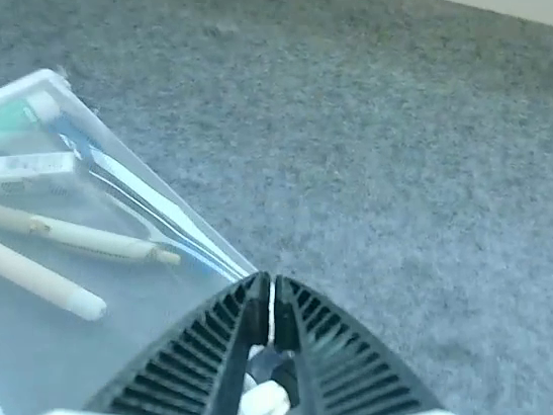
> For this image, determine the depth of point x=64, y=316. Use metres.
0.222
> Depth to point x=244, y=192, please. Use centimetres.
26.8
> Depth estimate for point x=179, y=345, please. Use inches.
3.8
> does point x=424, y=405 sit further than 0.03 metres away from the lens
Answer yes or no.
Yes.
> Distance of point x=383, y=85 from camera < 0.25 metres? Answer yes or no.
No.
